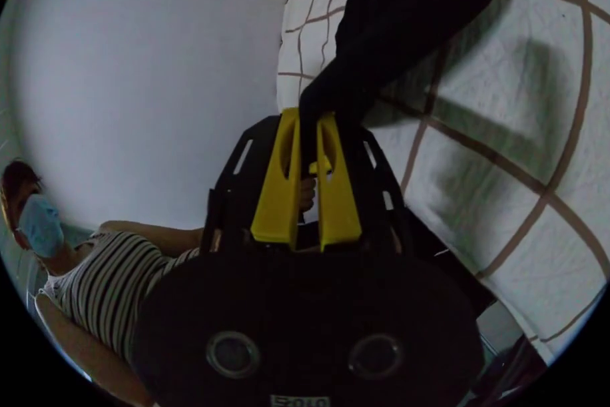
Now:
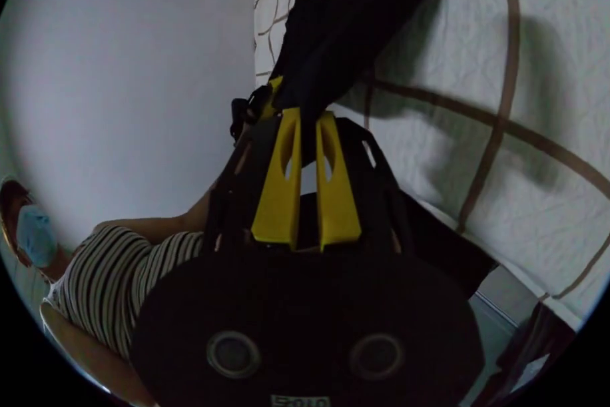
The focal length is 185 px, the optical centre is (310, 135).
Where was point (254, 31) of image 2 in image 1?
[282, 28]
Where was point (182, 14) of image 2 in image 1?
out of view
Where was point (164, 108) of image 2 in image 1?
[180, 93]
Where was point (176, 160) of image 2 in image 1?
[186, 147]
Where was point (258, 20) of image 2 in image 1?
[287, 17]
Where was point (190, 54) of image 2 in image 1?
[213, 42]
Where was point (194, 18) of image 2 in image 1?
[222, 5]
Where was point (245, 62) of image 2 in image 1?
[269, 57]
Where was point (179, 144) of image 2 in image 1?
[191, 132]
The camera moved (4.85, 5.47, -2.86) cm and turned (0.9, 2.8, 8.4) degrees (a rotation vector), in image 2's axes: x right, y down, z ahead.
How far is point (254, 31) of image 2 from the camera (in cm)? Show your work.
In image 1: (282, 28)
Lens distortion: too large to triangulate
Depth by eye ≈ 120.6 cm
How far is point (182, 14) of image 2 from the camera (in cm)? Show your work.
In image 1: out of view, so can't triangulate
Depth by eye ≈ 92.6 cm
